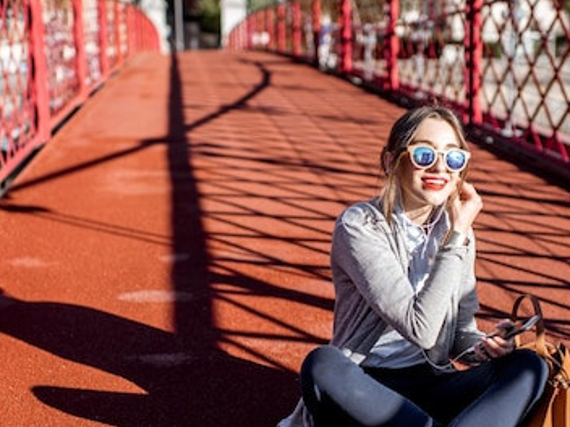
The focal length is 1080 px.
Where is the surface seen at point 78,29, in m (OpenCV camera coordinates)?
(-1.85, -1.65, 9.80)

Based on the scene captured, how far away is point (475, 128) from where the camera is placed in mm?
7737

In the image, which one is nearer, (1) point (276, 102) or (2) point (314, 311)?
(2) point (314, 311)

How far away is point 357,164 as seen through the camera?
6.64 metres

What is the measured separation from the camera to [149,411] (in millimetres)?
2865

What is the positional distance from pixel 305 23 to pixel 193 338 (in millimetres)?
16447

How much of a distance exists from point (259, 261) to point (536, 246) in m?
1.18

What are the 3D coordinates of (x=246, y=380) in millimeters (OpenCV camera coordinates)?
(-109, 479, 3073)

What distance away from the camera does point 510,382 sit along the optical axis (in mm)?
2235

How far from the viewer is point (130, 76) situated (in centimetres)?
1428

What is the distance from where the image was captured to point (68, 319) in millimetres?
3680

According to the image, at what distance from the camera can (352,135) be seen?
798 centimetres

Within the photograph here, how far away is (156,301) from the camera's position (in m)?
3.85

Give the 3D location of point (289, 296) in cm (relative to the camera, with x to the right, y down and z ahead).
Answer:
(1, 30, 388)

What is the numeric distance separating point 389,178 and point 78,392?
117 centimetres

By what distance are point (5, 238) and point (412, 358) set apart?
2783 millimetres

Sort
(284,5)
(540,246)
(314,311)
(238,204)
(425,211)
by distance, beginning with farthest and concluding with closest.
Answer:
(284,5), (238,204), (540,246), (314,311), (425,211)

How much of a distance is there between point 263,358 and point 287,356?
2.9 inches

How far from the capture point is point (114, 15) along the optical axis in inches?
586

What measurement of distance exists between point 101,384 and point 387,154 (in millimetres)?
1167

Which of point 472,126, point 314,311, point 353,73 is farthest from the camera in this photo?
point 353,73

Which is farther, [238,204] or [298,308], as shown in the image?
[238,204]

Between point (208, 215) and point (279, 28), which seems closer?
point (208, 215)
